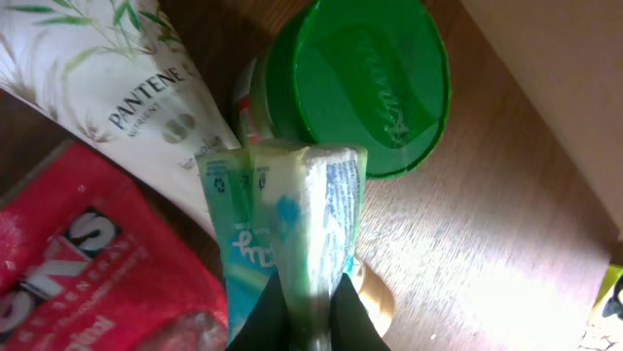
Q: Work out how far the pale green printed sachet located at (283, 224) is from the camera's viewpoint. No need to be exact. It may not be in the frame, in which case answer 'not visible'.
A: 3 inches
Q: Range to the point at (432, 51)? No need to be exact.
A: 5 inches
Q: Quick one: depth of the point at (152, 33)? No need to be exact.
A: 4 inches
